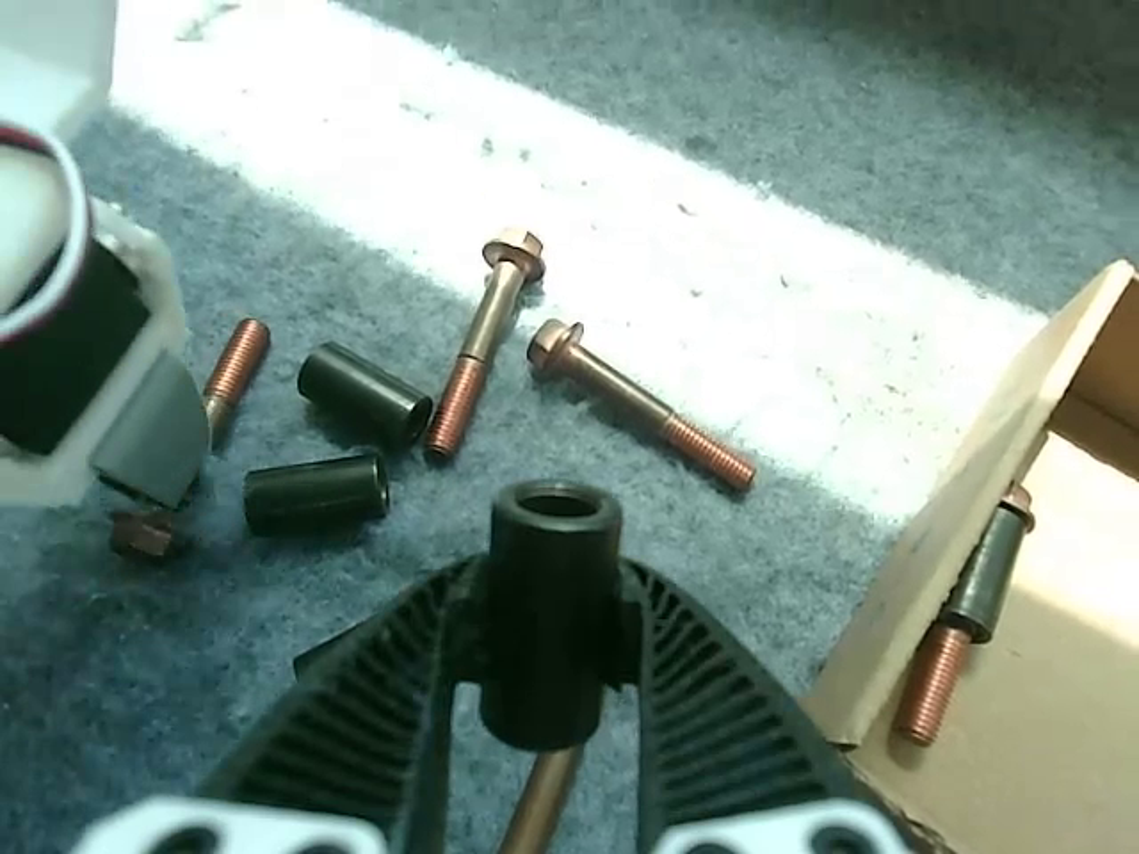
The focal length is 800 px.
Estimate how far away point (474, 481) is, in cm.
22.7
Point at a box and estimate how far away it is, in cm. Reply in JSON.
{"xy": [1029, 769], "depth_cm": 20.2}
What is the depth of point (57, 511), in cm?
21.4
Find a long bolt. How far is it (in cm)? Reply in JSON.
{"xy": [556, 351], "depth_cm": 23.0}
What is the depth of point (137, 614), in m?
0.205
